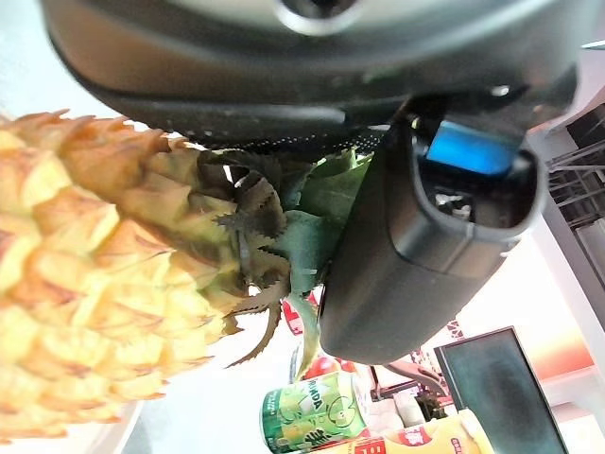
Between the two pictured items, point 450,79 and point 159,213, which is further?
point 159,213

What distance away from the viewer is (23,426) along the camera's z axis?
0.241 ft

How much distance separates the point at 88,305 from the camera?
72 millimetres

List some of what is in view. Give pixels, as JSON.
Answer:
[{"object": "green leaves", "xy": [312, 203]}, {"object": "green can", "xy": [308, 412]}]

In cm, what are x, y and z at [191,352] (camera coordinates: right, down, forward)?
(-3.8, 3.4, 8.7)

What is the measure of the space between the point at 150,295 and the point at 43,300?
22mm

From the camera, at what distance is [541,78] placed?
53mm

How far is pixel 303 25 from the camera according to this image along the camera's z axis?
44 mm

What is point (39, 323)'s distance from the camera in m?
0.068

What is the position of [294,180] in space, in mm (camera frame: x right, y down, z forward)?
(-6, -17, 84)

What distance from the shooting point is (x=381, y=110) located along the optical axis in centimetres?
5.8

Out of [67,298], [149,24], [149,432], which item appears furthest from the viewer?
[149,432]

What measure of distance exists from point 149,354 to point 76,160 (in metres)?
0.058

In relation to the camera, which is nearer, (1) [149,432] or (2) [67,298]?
(2) [67,298]

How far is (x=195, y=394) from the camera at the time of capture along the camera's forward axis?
0.804 feet

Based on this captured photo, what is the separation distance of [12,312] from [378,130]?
0.306ft

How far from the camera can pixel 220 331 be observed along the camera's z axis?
89mm

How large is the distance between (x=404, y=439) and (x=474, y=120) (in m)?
0.239
